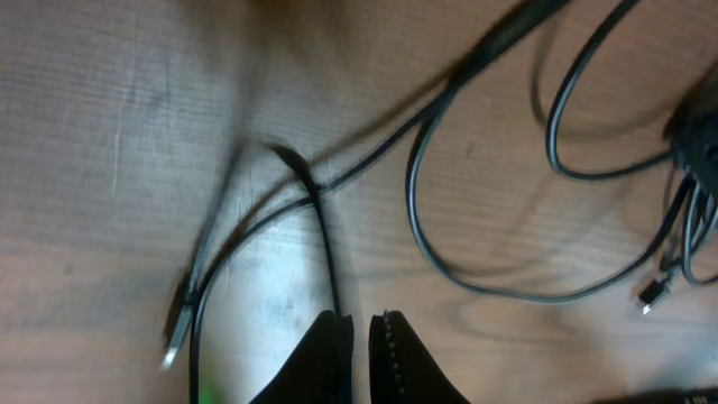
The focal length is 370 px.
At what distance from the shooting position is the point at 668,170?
8.70 inches

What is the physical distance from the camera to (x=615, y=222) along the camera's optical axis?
236 mm

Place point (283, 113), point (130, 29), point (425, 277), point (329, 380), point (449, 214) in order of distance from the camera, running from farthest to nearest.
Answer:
point (425, 277), point (449, 214), point (283, 113), point (130, 29), point (329, 380)

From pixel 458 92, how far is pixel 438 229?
0.07 m

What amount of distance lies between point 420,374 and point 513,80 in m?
0.14

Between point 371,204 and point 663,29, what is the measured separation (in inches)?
6.15

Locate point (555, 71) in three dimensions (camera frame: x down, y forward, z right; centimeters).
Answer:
(-5.9, 16.3, 8.7)

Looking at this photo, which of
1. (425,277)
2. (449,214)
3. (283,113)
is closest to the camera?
(283,113)

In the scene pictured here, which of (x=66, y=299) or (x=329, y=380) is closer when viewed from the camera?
(x=329, y=380)

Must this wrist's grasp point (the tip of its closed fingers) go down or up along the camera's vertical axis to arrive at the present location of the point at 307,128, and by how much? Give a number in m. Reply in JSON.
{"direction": "up", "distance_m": 0.064}

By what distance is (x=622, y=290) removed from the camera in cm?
28.7

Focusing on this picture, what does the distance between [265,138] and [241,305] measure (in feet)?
0.31

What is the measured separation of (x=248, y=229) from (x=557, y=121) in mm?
155

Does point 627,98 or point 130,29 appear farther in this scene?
point 627,98

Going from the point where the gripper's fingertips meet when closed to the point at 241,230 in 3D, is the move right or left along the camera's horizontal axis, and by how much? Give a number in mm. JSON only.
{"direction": "left", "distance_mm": 54}

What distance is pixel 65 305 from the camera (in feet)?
0.53

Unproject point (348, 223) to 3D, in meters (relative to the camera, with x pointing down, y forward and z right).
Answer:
(0.010, 0.179, -0.007)

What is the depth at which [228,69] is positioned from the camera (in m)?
0.13

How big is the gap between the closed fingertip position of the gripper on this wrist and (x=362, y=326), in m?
0.14

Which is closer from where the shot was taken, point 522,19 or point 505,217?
point 522,19

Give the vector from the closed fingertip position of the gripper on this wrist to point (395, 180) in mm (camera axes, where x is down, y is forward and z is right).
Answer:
(-45, 77, 17)

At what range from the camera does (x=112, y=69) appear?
0.12m

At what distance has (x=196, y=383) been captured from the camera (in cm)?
21.4

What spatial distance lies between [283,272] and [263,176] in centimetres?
5.6

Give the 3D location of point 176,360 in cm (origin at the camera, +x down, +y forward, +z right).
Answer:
(8.7, 20.0, -10.2)

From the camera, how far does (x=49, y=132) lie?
0.12 metres

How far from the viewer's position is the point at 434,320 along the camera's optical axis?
24.3cm
